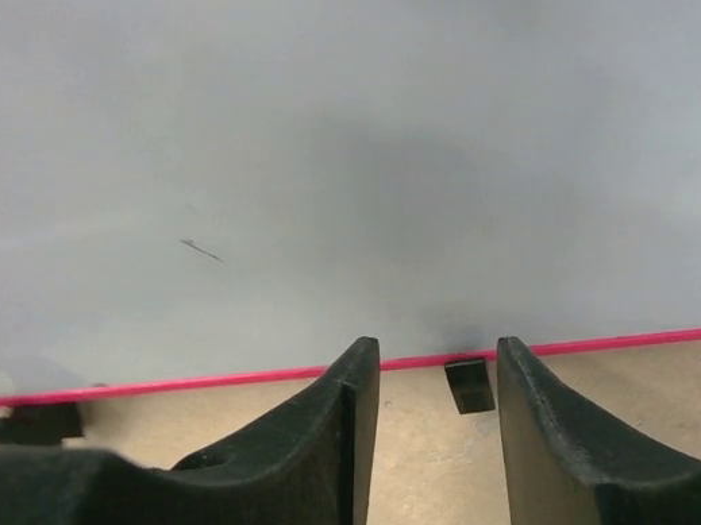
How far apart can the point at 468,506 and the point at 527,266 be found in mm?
111

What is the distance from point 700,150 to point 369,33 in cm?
7.3

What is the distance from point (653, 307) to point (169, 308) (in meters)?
0.136

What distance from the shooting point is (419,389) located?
216 millimetres

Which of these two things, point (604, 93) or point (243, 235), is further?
point (243, 235)

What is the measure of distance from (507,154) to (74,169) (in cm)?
9.0

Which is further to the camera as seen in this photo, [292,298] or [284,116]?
[292,298]

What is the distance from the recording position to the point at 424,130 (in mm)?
117

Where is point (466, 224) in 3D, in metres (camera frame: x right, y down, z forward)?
(0.028, -0.009, 0.138)

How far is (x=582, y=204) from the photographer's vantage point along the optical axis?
130 millimetres

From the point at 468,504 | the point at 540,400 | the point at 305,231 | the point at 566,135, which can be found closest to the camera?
the point at 540,400

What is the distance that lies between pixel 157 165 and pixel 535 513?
0.100 m

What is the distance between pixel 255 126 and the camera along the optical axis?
0.120 metres

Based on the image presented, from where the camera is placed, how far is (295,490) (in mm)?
67

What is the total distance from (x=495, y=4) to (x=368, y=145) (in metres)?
0.038

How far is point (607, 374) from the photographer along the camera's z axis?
200mm

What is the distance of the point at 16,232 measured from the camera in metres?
0.150

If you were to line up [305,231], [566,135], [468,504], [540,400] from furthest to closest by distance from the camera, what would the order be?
[468,504] → [305,231] → [566,135] → [540,400]

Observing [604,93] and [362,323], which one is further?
[362,323]

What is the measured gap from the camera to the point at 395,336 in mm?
178

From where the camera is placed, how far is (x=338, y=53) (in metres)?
0.105

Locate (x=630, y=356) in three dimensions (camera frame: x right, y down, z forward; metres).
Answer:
(0.101, 0.034, 0.198)

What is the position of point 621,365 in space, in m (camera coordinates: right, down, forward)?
(0.098, 0.037, 0.199)
